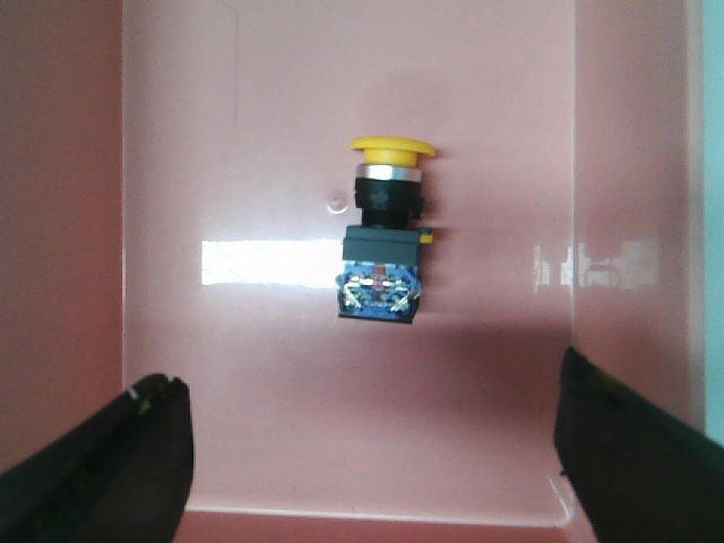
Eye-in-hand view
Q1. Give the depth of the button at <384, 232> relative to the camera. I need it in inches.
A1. 9.4 inches.

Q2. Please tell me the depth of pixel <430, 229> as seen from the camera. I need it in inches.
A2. 9.6 inches.

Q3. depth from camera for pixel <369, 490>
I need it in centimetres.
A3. 26.9 centimetres.

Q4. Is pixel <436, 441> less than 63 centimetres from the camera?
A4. Yes.

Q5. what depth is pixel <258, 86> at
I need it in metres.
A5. 0.275 metres.

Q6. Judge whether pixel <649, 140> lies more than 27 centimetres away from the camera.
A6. No.

